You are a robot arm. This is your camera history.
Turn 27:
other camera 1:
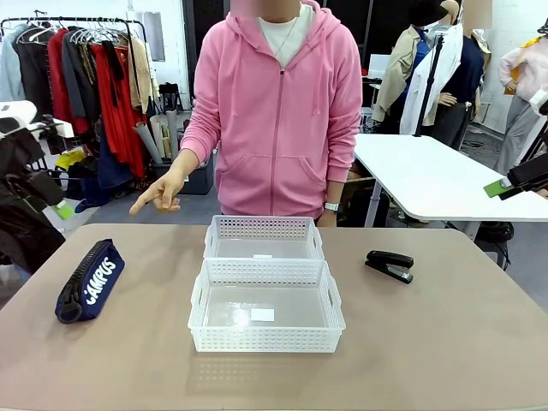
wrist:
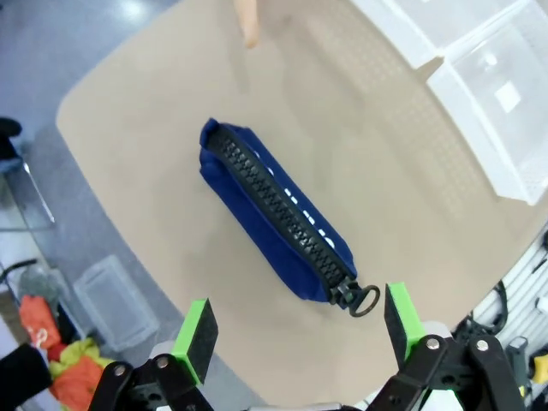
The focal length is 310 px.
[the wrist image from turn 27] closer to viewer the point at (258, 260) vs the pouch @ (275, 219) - the pouch @ (275, 219)
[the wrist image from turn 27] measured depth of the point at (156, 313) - 48.8 inches
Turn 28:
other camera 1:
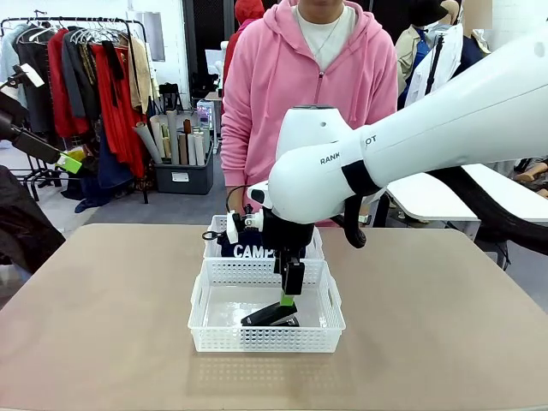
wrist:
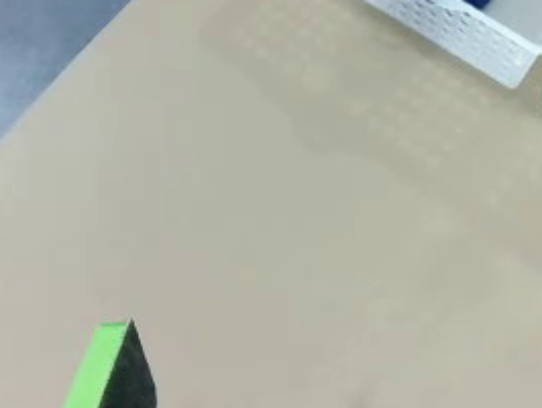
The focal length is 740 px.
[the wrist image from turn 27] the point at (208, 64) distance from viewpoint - 13.9 inches
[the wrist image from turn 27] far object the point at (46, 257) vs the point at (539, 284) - the point at (46, 257)
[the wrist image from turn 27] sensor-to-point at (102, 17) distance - 47.8 inches
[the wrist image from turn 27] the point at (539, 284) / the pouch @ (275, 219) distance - 26.8 inches
